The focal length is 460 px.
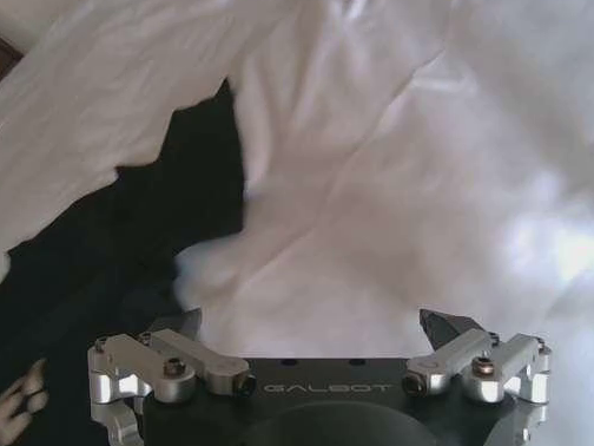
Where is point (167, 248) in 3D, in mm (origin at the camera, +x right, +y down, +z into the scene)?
(-102, 20, 363)

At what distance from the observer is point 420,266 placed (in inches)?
9.33

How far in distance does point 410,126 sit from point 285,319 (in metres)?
0.135

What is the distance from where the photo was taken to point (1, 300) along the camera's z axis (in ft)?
1.689

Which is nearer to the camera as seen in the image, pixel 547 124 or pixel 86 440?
pixel 547 124

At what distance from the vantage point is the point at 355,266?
0.855ft

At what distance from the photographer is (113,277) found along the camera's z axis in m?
0.402

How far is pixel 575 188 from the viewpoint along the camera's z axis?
8.40 inches

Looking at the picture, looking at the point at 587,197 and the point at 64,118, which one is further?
the point at 64,118

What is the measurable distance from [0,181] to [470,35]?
2.500 ft

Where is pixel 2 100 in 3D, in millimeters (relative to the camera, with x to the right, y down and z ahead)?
(-729, -303, 1118)

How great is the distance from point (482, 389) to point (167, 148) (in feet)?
1.250

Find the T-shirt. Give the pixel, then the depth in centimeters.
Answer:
(96, 268), 44.2 centimeters

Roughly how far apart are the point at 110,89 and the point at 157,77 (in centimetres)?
11.1

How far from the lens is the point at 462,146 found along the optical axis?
0.820ft

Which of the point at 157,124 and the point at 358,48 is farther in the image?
the point at 157,124

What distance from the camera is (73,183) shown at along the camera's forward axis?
57.2cm

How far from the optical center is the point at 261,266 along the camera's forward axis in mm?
300
